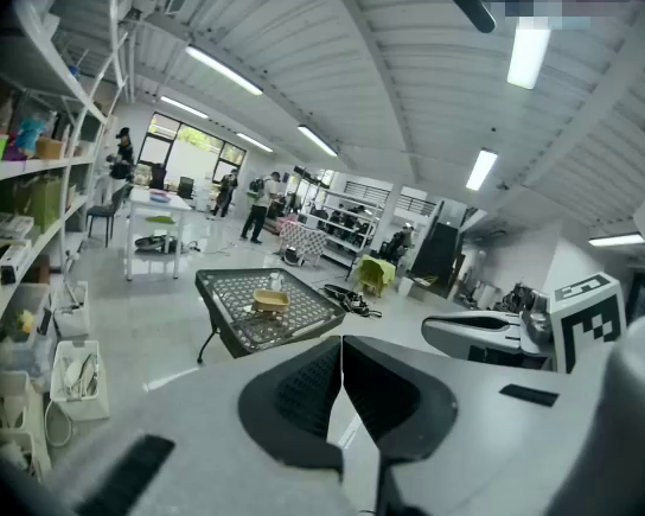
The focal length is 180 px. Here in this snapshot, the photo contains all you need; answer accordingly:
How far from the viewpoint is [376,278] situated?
3.04 m

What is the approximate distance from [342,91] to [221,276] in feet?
8.91

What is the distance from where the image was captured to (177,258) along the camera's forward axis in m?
1.69

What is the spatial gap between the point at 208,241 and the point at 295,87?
313.3 centimetres

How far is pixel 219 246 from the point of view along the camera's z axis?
3.29 meters

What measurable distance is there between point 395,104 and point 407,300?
3.58 metres

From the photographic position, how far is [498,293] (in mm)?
3366

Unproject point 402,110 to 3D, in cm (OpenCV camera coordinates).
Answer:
(104.3, -198.7, 183.6)

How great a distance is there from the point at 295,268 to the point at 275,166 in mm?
4310

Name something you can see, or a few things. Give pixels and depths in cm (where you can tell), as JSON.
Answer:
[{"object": "black mesh table", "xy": [240, 322]}, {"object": "small tan container", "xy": [272, 299], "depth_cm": 84.9}]

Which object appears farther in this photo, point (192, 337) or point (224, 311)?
point (192, 337)

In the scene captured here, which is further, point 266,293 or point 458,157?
point 458,157

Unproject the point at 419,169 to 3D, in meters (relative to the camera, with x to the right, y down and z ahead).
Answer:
(2.078, -1.937, 3.301)

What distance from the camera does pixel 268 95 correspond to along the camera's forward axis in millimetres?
2260

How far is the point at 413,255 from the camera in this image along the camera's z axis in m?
5.78

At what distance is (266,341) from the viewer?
2.083ft

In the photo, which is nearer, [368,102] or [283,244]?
[368,102]

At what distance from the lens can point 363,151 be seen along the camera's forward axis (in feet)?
11.55
